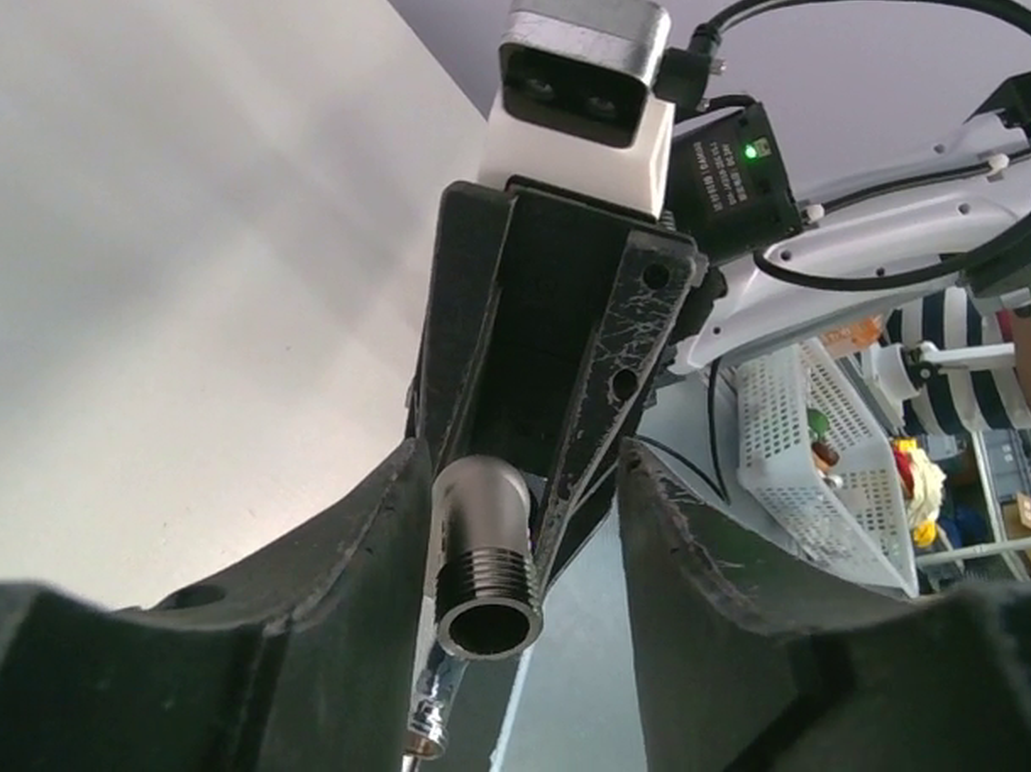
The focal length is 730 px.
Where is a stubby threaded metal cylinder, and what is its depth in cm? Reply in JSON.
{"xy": [485, 593], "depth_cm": 12.8}
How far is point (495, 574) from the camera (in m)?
0.132
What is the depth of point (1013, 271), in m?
0.397
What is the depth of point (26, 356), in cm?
35.2
